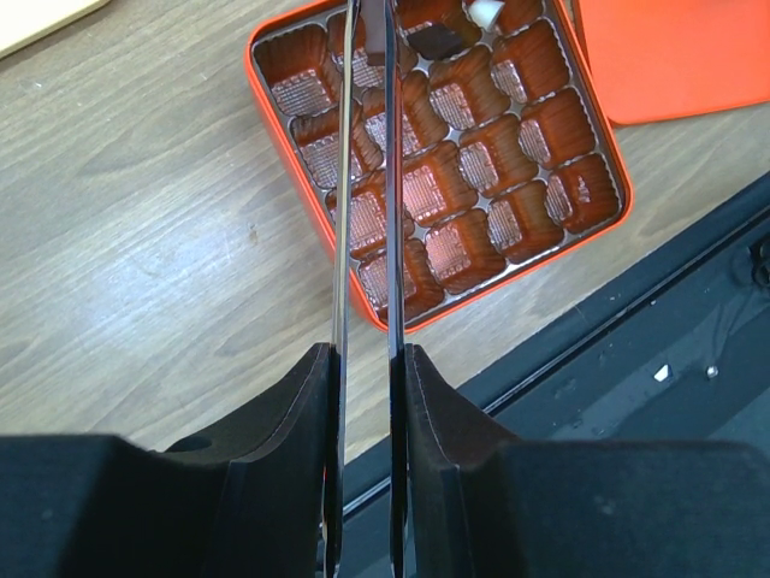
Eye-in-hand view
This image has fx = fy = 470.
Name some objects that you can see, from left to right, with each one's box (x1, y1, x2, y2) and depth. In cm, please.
1. orange compartment box: [245, 0, 633, 331], 30.7 cm
2. dark brown chocolate piece: [407, 23, 464, 60], 28.4 cm
3. orange box lid: [574, 0, 770, 124], 34.7 cm

